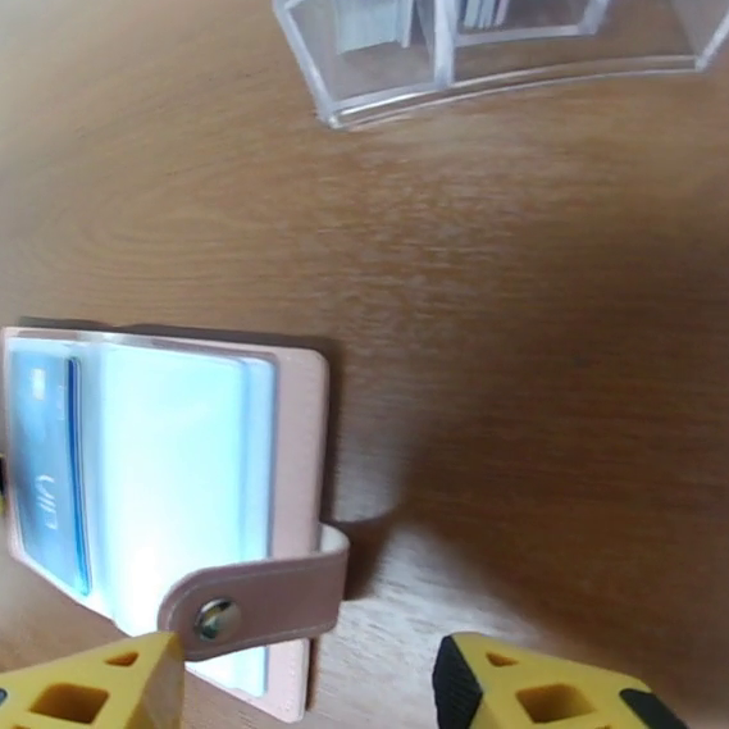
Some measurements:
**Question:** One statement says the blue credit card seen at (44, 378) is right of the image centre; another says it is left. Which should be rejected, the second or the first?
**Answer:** The first

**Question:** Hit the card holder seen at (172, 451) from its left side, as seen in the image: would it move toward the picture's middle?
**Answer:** Yes

